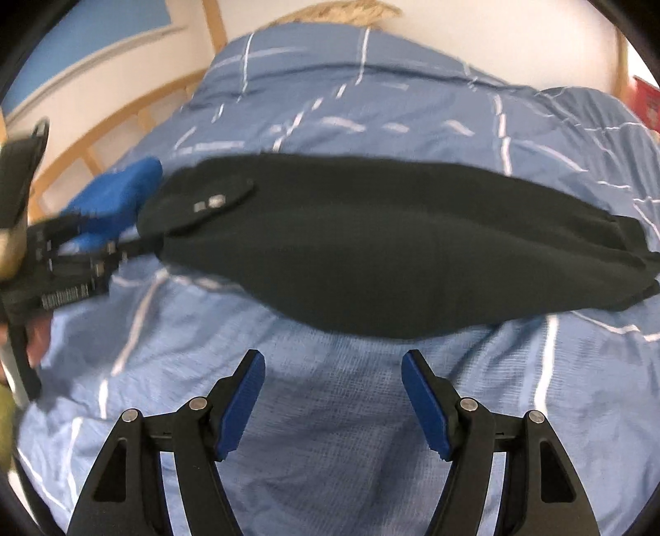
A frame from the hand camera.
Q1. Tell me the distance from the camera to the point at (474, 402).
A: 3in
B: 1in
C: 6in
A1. A

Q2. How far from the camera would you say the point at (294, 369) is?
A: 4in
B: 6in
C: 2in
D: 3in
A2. B

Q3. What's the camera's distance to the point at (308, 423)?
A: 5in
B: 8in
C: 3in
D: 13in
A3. A

